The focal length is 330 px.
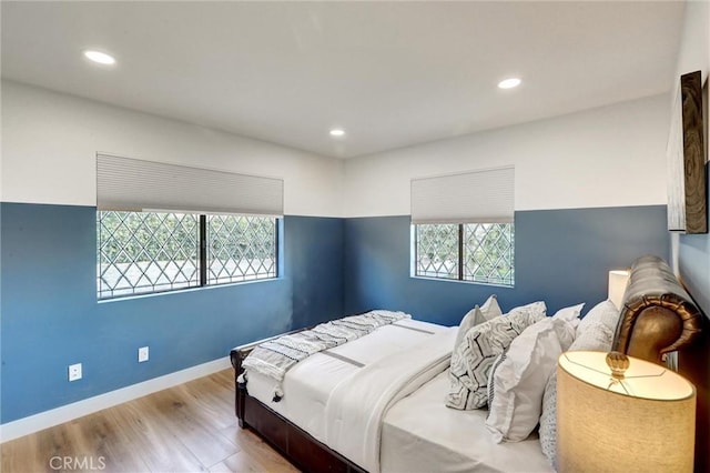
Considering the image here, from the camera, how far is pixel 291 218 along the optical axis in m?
4.14

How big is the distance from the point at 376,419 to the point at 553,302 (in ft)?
7.47

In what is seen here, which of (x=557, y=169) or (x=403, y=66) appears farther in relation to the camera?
(x=557, y=169)

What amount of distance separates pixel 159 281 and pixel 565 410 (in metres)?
3.31

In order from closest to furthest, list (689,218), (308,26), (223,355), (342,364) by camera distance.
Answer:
1. (689,218)
2. (308,26)
3. (342,364)
4. (223,355)

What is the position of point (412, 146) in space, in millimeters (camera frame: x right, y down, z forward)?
(697, -1104, 4031)

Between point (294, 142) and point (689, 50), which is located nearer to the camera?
point (689, 50)

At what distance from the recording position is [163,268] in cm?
316

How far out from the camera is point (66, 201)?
2537mm

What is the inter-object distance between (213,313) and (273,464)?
177cm

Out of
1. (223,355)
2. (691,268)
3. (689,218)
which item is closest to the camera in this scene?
(689,218)

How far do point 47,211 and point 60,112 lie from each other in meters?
0.76

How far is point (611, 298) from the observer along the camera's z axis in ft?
7.78

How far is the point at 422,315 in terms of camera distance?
395 cm

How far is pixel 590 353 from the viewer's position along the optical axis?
38.7 inches

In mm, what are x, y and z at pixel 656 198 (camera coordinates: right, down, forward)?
(2378, -302, 2607)

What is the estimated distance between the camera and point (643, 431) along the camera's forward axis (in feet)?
2.26

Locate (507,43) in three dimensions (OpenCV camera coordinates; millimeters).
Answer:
(870, -1098, 1885)

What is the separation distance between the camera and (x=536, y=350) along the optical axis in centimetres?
140

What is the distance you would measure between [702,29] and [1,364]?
163 inches

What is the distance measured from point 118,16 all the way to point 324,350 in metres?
2.26

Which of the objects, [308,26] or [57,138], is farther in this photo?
[57,138]

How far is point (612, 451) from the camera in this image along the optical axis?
2.38 feet
